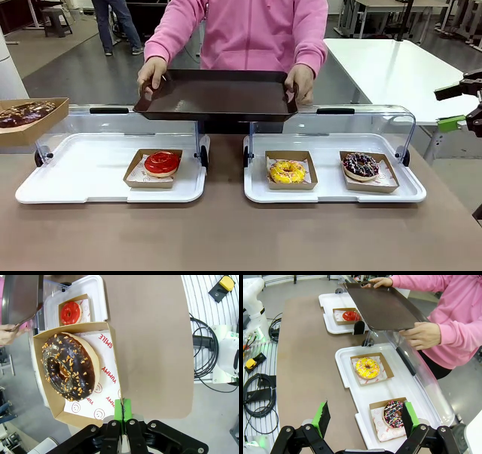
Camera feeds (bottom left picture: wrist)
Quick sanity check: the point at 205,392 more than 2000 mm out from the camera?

No.

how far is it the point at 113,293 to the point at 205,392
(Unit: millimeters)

1165 mm.

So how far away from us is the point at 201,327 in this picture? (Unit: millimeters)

443 mm.

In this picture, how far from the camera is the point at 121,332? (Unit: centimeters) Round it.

43 cm.

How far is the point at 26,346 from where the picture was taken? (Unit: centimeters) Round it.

208 cm.

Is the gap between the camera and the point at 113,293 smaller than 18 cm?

No.

